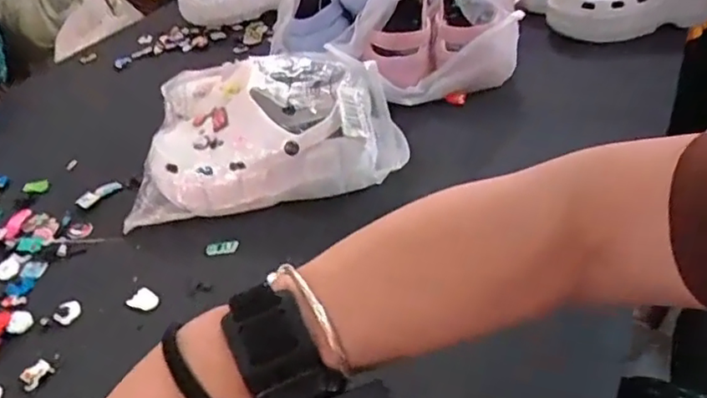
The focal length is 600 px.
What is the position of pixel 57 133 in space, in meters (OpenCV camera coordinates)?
(-0.484, -0.107, 0.988)

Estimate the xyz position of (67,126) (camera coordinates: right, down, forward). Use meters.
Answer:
(-0.470, -0.119, 0.994)

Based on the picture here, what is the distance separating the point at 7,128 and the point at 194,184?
511mm

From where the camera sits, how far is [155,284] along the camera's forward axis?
23.03 inches

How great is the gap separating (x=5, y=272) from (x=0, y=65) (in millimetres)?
429

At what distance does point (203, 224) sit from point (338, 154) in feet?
0.543

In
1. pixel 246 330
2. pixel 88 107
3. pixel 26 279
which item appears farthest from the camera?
pixel 88 107

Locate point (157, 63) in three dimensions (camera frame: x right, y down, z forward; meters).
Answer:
(-0.332, -0.230, 1.023)

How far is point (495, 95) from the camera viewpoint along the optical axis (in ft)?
2.639

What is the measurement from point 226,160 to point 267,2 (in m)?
0.562

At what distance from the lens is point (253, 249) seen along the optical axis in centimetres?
61.5

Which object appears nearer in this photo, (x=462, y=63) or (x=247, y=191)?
(x=247, y=191)

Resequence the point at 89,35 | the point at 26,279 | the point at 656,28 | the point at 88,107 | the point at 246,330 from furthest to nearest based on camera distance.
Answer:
the point at 89,35
the point at 88,107
the point at 656,28
the point at 26,279
the point at 246,330

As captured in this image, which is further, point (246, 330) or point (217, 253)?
point (217, 253)

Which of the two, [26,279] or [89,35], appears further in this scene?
[89,35]

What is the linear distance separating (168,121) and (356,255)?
481 mm

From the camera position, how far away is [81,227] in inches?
26.39

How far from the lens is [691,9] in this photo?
88.9 cm

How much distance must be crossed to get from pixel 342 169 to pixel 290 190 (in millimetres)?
60

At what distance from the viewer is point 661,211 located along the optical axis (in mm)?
268

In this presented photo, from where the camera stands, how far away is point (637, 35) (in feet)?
2.904

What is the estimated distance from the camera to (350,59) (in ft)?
2.371

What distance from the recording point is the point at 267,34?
1.042 m
